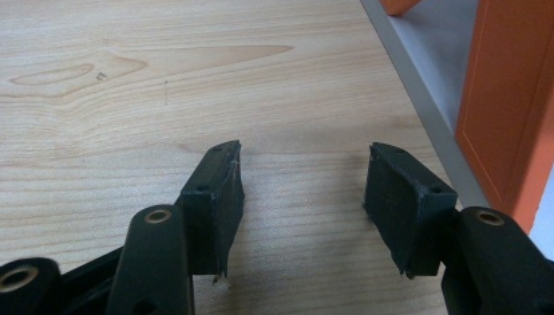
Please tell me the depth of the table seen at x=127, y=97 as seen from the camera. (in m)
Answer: approximately 0.133 meters
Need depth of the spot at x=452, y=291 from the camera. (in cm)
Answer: approximately 6.5 centimeters
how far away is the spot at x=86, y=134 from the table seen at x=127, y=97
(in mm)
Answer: approximately 24 millimeters
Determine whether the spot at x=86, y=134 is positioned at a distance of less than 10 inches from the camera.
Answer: yep
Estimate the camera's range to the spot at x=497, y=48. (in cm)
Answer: approximately 8.4 centimeters
